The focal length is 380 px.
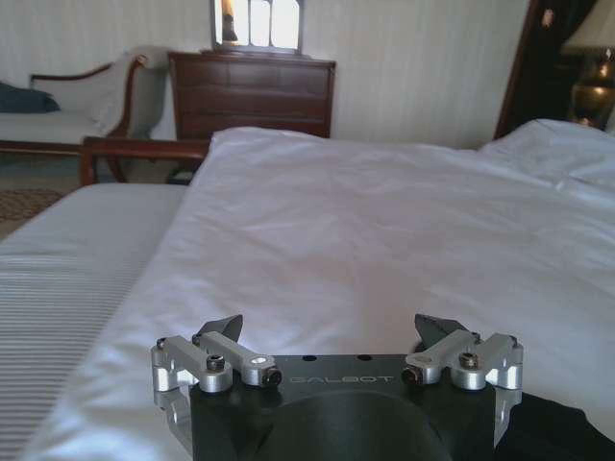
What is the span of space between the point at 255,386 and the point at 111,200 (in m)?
1.197

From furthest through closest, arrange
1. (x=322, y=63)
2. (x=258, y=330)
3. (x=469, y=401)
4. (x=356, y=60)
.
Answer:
(x=356, y=60) → (x=322, y=63) → (x=258, y=330) → (x=469, y=401)

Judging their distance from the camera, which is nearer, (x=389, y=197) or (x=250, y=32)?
(x=389, y=197)

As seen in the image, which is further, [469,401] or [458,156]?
[458,156]

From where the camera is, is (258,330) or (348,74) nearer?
(258,330)

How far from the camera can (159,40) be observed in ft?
9.238

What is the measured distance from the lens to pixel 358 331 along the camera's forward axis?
0.412 metres

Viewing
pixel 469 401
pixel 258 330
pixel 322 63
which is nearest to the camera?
pixel 469 401

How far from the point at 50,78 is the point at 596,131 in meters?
3.340

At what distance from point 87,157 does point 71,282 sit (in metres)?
0.749

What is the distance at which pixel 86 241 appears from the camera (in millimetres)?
920

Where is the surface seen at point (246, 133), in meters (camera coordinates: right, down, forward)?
(-0.205, -0.341, 1.294)

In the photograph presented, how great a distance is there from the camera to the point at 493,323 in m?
0.455

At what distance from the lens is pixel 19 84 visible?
9.370ft

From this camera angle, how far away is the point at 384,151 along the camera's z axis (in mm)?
1209

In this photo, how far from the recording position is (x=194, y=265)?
52.4cm

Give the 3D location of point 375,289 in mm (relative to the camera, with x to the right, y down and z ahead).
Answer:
(89, 72, 493)

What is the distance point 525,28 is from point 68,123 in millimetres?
3352

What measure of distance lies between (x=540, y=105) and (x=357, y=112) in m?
1.401

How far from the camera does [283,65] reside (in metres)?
2.549

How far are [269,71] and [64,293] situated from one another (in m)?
2.207

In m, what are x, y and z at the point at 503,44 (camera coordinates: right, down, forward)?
(1.548, -1.489, 2.962)

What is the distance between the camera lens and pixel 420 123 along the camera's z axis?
3184 mm
